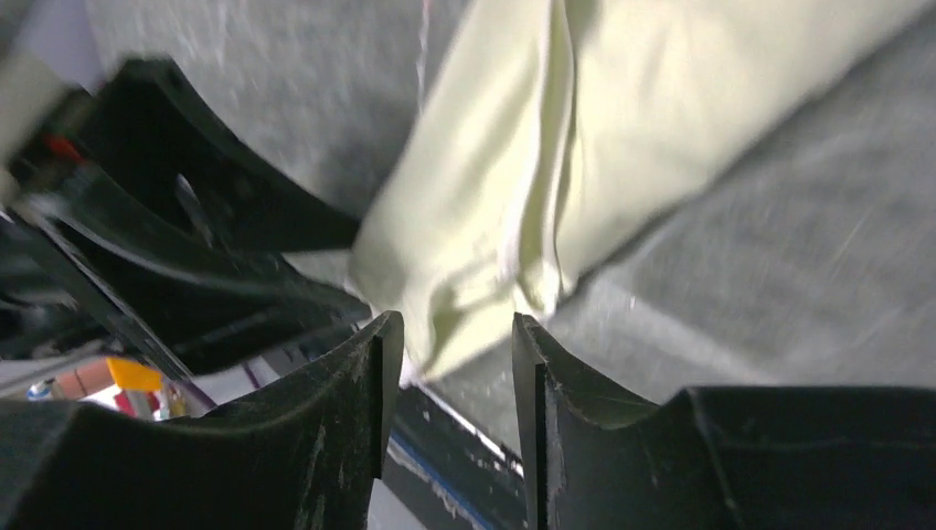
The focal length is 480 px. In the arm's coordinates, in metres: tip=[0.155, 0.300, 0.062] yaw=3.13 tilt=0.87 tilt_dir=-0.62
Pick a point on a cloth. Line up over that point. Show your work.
Cloth: at (603, 99)
Going straight down, the gripper lands at: (536, 282)
Offset right in the image ~ 0.019 m
Offset up in the image ~ 0.064 m
Image right, in the arm's axes = (cos(yaw), sin(yaw)) = (cos(3.13), sin(3.13)) = (-1.000, 0.012)
Image up, in the arm's axes = (-sin(yaw), cos(yaw)) = (-0.012, -1.000)
Move = offset right * image right + offset up * image up = 0.019 * (-1.000, 0.012) + 0.064 * (-0.012, -1.000) = (-0.020, -0.064) m
New position = tip + move = (0.155, 0.300) + (-0.020, -0.064) = (0.135, 0.236) m
Length of the move = sqrt((-0.020)**2 + (-0.064)**2) = 0.067 m
Already lined up (within 0.02 m)? 0.067 >= 0.02, so no
